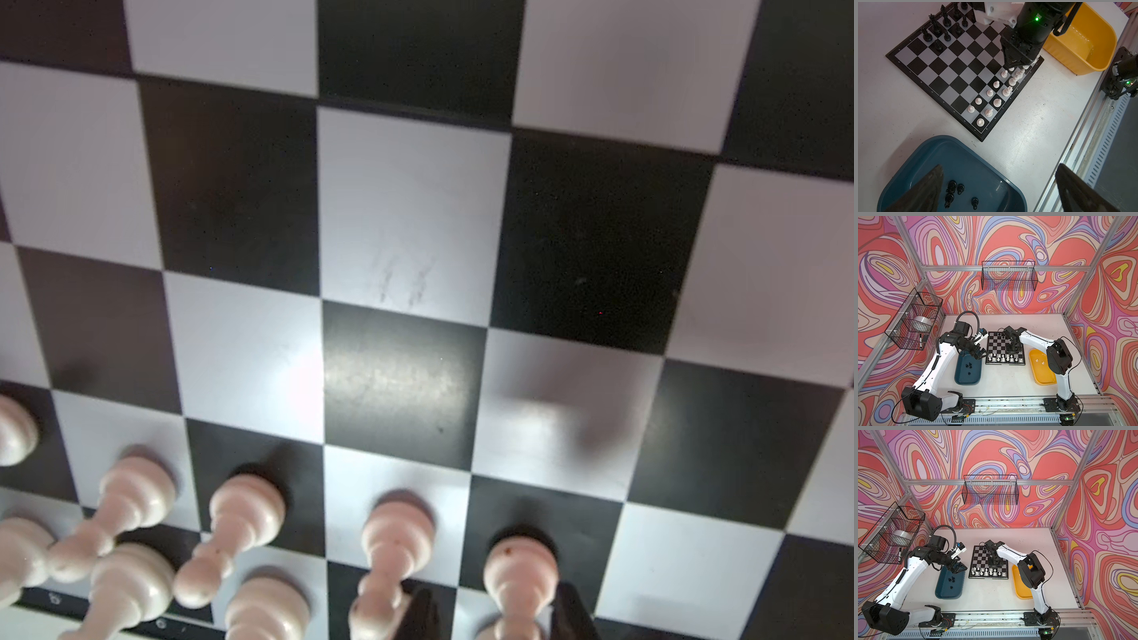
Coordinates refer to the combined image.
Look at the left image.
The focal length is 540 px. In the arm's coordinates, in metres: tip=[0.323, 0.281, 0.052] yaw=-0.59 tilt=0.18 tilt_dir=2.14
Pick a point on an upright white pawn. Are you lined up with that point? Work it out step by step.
Upright white pawn: pixel (517, 571)
Spot straight below the gripper: (499, 520)
Gap right in the picture ≈ 0.005 m
Gap up in the picture ≈ -0.007 m
Picture right, in the arm's axes = (cos(yaw), sin(yaw)) = (cos(-0.59), sin(-0.59)) = (0.831, -0.556)
Picture up, in the arm's axes = (-sin(yaw), cos(yaw)) = (0.556, 0.831)
Move = gap right × picture right + gap up × picture up = 0.005 × (0.831, -0.556) + (-0.007) × (0.556, 0.831) = (0.000, -0.009) m
Target = tip + move = (0.323, 0.281) + (0.000, -0.009) = (0.323, 0.272) m
Distance to move = √(0.000² + (-0.009)²) = 0.009 m
Lined up (within 0.02 m)? 0.009 < 0.02, so yes
